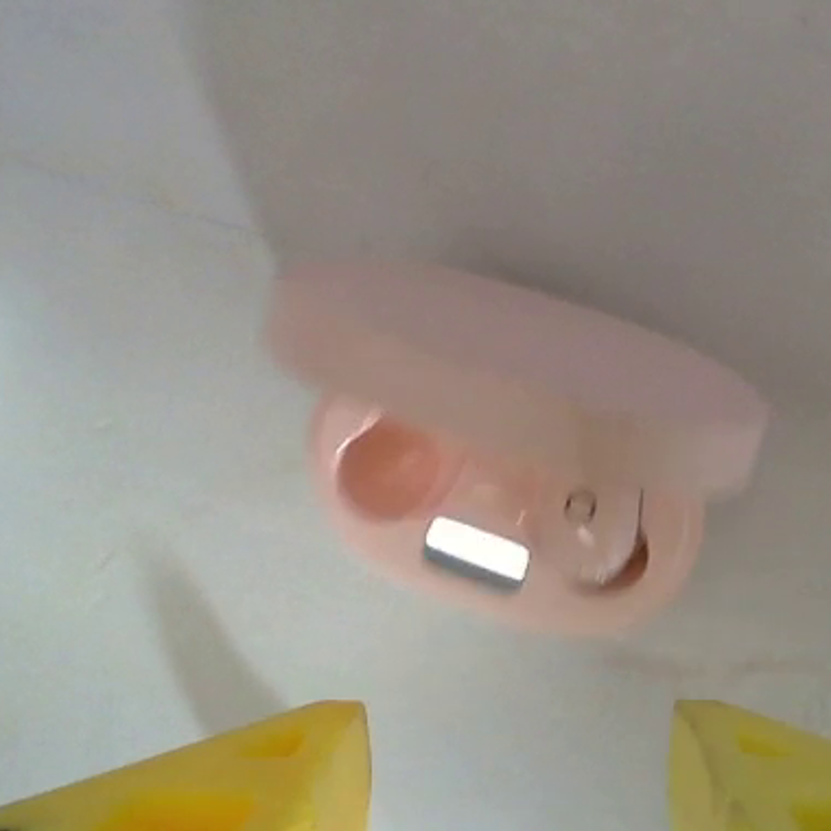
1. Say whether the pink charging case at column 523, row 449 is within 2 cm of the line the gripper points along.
nope
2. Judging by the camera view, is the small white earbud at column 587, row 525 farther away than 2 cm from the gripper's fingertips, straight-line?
yep
